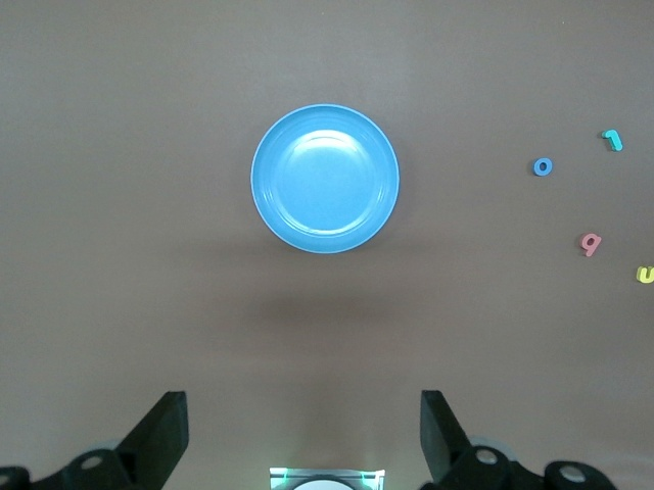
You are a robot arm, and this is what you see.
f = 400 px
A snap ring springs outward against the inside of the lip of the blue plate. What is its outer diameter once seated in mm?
185 mm.

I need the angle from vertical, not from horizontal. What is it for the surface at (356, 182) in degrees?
89°.

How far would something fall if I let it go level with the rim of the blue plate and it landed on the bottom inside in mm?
19 mm.

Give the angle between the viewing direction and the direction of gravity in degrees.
13°.

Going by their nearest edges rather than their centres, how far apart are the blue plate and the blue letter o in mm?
191 mm.

